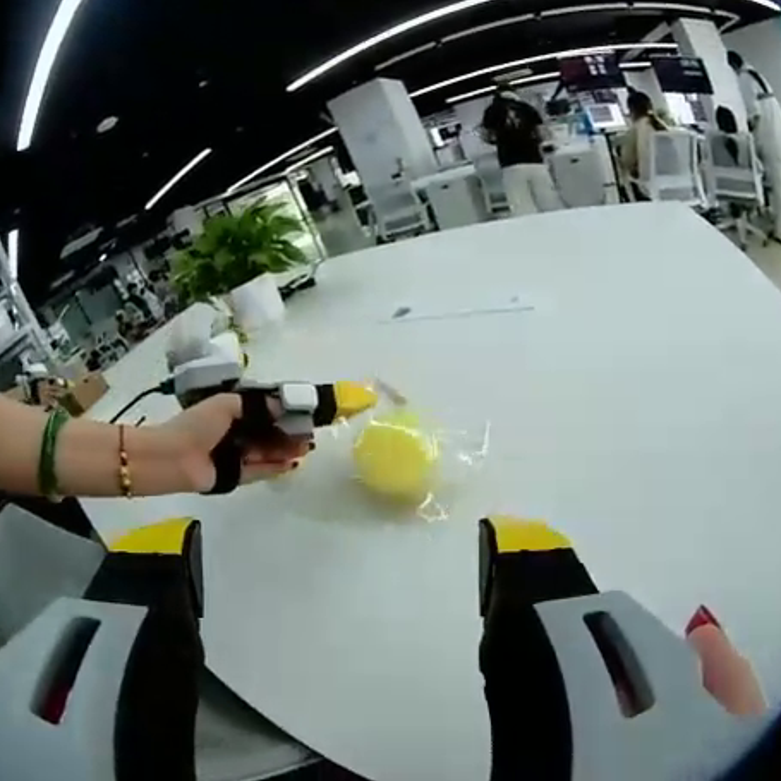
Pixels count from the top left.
Edge to edge, how wide is the round yellow silicone block? A rough figure will do. Spell it out.
=> Three inches
What is the direct line distance between the potted plant @ (x=232, y=254) and the white table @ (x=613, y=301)? A rough figure will do. Spell it out.
=> Thirty-one inches
Work out whether the potted plant or the white table is the more distant one.
=> The potted plant
